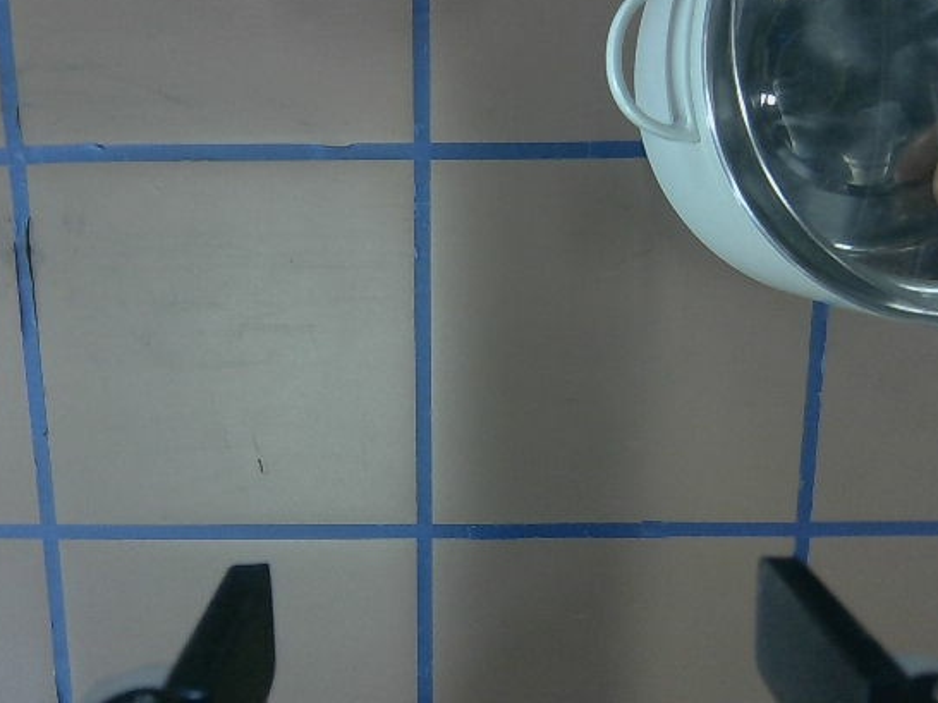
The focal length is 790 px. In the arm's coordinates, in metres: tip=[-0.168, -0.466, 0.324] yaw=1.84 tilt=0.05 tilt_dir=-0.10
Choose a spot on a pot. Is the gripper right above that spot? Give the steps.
Pot: at (813, 40)
Spot straight below the gripper: (476, 306)
Gap right in the picture ≈ 0.175 m
Gap up in the picture ≈ 0.146 m
Picture right, in the arm's axes = (cos(yaw), sin(yaw)) = (cos(1.84), sin(1.84)) = (-0.266, 0.964)
Picture up, in the arm's axes = (-sin(yaw), cos(yaw)) = (-0.964, -0.266)
Move = gap right * picture right + gap up * picture up = 0.175 * (-0.266, 0.964) + 0.146 * (-0.964, -0.266) = (-0.187, 0.130) m
New position = tip + move = (-0.168, -0.466) + (-0.187, 0.130) = (-0.355, -0.336) m
Distance to move = sqrt((-0.187)^2 + 0.130^2) = 0.228 m
Lined up (within 0.02 m)? 0.228 >= 0.02, so no
